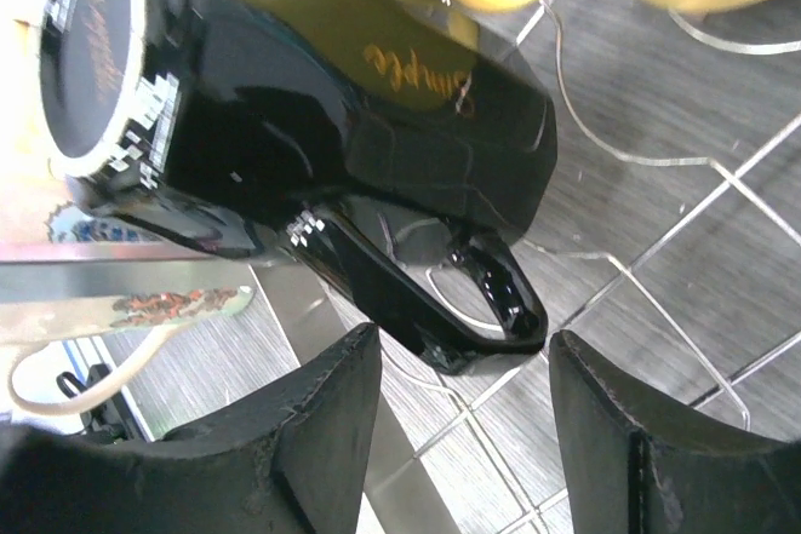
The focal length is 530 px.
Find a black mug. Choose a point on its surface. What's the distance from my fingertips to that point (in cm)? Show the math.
Where the fingertips would meet: pixel (462, 340), depth ≈ 14.9 cm
Black mug: pixel (289, 124), depth ≈ 9.8 cm
Forward = object depth - fingertip depth = 9.8 - 14.9 = -5.1 cm
Right of the fingertips ≈ -3.2 cm
Down from the fingertips ≈ -4.7 cm
Straight-line distance = sqrt(forward^2 + right^2 + down^2) = sqrt((-5.1)^2 + (-3.2)^2 + (-4.7)^2) = 7.6 cm
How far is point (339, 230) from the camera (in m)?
0.109
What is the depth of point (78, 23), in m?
0.094
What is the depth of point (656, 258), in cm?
19.6
